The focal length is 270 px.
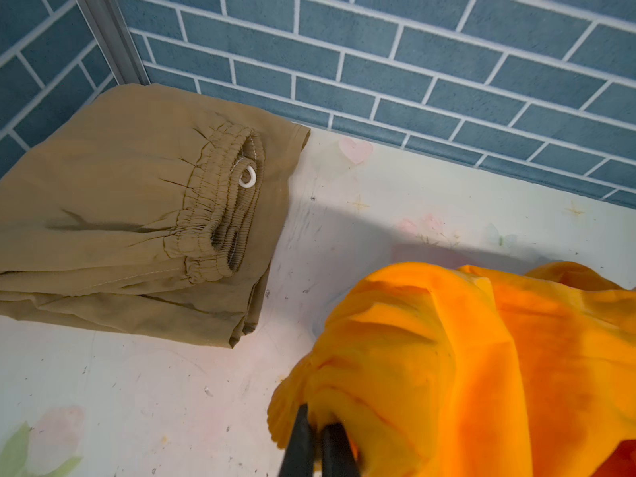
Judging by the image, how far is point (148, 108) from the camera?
33.5cm

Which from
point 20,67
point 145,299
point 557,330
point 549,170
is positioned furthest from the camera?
point 549,170

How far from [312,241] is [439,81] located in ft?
0.858

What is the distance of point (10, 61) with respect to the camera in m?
0.297

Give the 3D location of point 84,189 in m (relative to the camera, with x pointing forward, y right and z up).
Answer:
(0.267, -0.231, 0.045)

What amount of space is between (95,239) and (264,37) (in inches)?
12.24

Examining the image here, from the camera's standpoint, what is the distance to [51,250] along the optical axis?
21.9 centimetres

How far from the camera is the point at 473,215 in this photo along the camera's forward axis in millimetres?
374

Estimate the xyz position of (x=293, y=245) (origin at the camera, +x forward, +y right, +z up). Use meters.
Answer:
(0.313, -0.028, -0.010)

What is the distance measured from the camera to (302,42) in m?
0.367

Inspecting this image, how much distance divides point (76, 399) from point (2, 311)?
0.106 m

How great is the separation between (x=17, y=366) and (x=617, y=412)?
462 mm

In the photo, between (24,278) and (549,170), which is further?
(549,170)

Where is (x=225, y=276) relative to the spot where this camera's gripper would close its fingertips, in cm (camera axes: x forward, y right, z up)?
(17.3, -9.1, 2.1)

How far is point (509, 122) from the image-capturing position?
386mm

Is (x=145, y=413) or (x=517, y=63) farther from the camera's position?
(x=517, y=63)

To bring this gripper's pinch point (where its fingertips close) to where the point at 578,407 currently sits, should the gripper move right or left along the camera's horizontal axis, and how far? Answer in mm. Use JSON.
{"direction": "right", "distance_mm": 182}

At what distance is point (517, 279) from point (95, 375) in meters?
0.376

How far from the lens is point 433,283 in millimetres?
168

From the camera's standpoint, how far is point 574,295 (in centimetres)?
22.3

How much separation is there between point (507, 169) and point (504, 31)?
0.197m

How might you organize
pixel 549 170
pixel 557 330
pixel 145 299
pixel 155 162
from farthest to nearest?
pixel 549 170
pixel 155 162
pixel 145 299
pixel 557 330

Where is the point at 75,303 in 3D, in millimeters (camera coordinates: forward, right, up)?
(237, -219, -55)

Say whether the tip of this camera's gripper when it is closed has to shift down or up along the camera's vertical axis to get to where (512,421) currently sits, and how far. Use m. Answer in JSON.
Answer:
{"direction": "down", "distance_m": 0.049}

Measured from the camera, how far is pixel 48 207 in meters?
0.260

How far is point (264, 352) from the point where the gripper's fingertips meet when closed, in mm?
176
